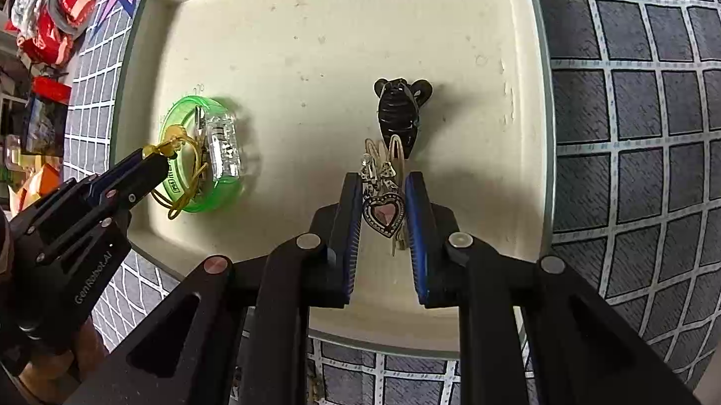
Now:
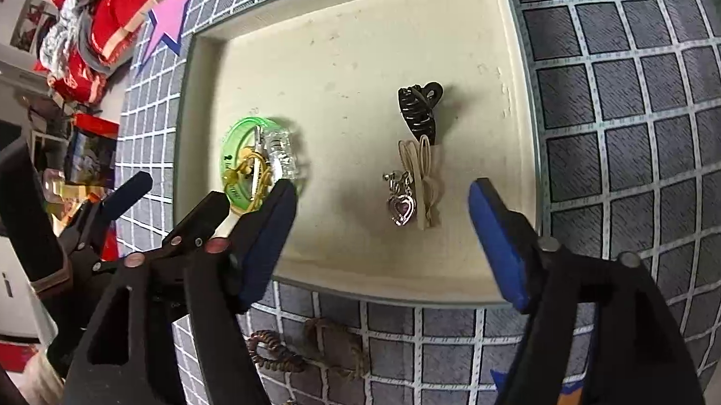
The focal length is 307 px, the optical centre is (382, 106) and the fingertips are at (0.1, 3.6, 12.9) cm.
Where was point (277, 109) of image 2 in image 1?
[226, 87]
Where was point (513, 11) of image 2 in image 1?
out of view
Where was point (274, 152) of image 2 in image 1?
[215, 142]
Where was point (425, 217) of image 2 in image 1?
[395, 238]
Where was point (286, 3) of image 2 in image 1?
out of view
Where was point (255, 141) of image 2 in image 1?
[195, 125]
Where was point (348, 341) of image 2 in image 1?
[302, 364]
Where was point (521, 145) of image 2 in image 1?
[522, 161]
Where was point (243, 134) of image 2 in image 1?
[185, 116]
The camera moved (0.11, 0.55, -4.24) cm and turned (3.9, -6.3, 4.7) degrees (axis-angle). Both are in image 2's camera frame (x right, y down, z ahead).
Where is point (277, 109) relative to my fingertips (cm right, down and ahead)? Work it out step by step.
Same point in image 1: (226, 87)
Lens distortion: too large to triangulate
Depth ≈ 23.3 cm
Right of the camera ≈ -8.2 cm
Down from the camera ≈ 0.3 cm
From the fingertips = (right, down, depth) − fingertips = (-8.2, 0.3, 23.3) − (0.1, 3.6, 12.9) = (-8.3, -3.3, 10.4) cm
Between the fingers? no
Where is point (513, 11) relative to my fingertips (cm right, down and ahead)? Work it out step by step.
Same point in image 1: out of view, so can't triangulate
Depth ≈ 15.1 cm
Right of the camera ≈ 7.2 cm
Down from the camera ≈ -5.2 cm
From the fingertips = (right, down, depth) − fingertips = (7.2, -5.2, 15.1) − (0.1, 3.6, 12.9) = (7.1, -8.8, 2.2) cm
Between the fingers? no
